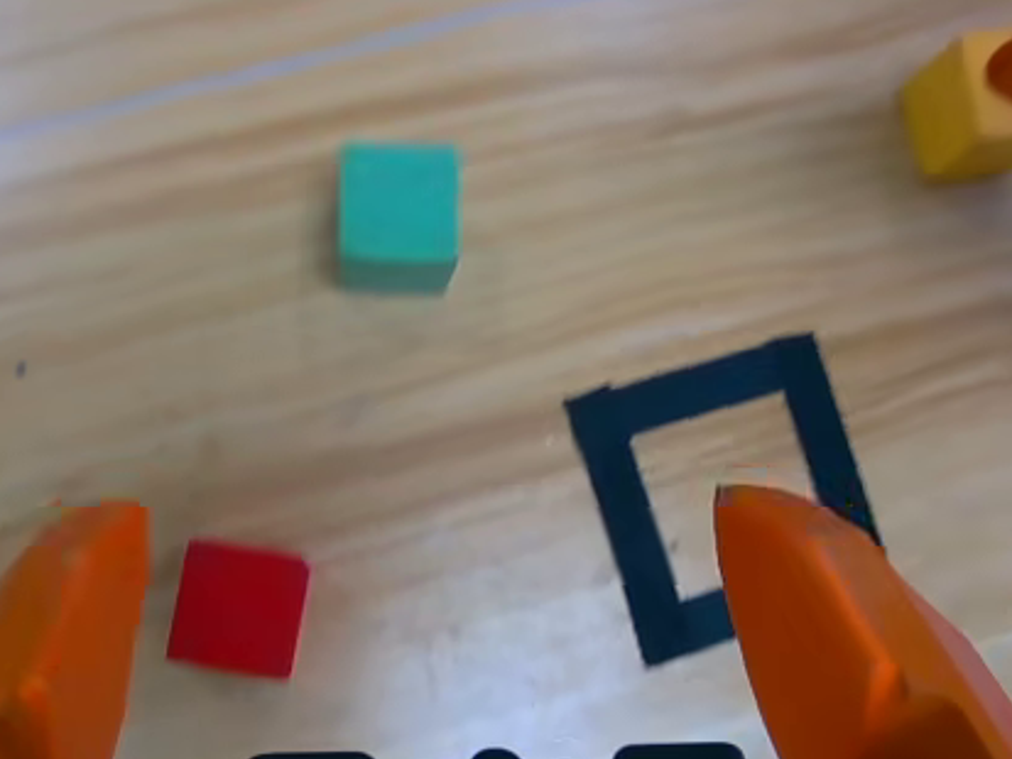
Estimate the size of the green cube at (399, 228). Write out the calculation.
Real span ≈ 5.2 cm
Edges: (399, 143), (399, 292)
Span in the image = 292 − 143 = 149 px
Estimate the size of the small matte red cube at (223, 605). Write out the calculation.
Real span ≈ 3.9 cm
Edges: (176, 597), (299, 619)
Span in the image = √((299 − 176)² + (619 − 597)²) = 125 px
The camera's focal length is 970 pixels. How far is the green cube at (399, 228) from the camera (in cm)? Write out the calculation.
Distance = focal length × real span / span in the image = 970 × 5.2 / 149 = 33.9 cm
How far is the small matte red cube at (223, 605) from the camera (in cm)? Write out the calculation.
Distance = focal length × real span / span in the image = 970 × 3.9 / 125 = 30.3 cm
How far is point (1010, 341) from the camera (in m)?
0.37
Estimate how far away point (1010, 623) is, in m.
0.36
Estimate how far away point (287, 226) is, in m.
0.36
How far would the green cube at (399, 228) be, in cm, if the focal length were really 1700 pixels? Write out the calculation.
Distance = focal length × real span / span in the image = 1700 × 5.2 / 149 = 59.3 cm
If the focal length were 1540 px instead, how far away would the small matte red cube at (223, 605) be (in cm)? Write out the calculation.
Distance = focal length × real span / span in the image = 1540 × 3.9 / 125 = 48.0 cm
